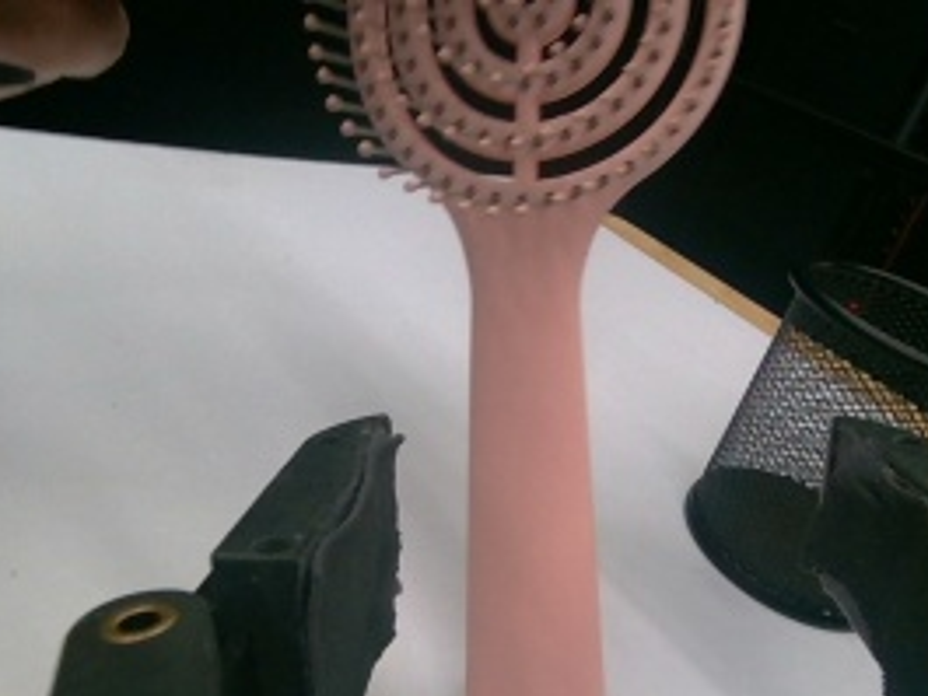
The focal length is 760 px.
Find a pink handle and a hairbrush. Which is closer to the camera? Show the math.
Pink handle: at (534, 680), depth ≈ 15.3 cm
Hairbrush: at (523, 99), depth ≈ 12.7 cm
Compare the depths: 12.7 < 15.3
Closer to the camera: hairbrush
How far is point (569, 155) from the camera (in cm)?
13.2
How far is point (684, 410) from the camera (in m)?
0.362
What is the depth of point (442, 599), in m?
0.214
